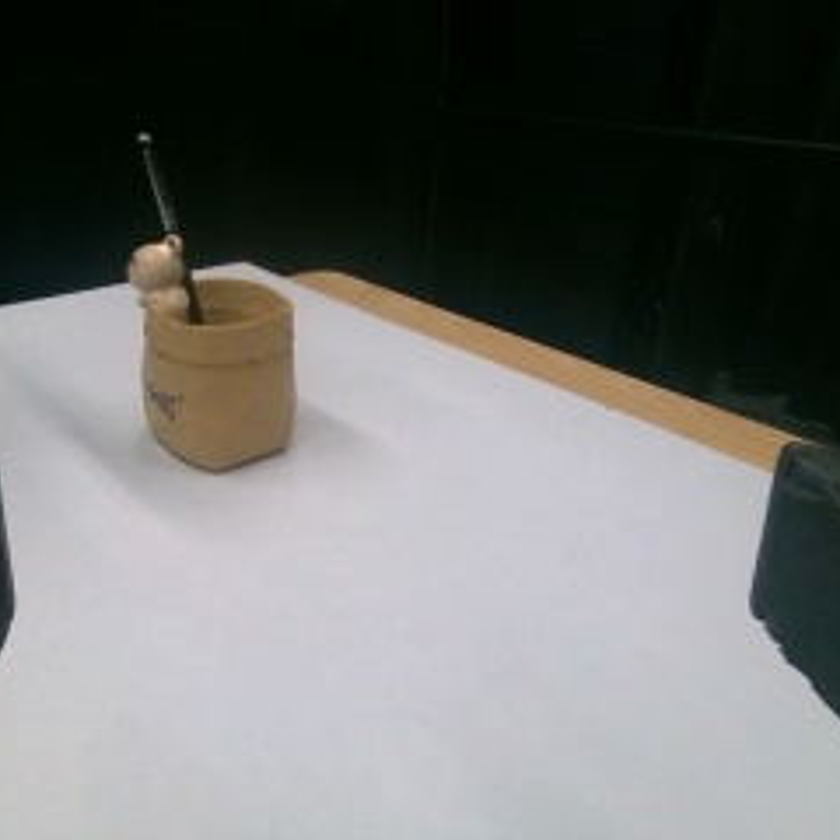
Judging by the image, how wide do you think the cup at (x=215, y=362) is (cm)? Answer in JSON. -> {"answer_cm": 7.5}
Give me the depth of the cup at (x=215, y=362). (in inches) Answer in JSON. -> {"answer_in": 13.8}
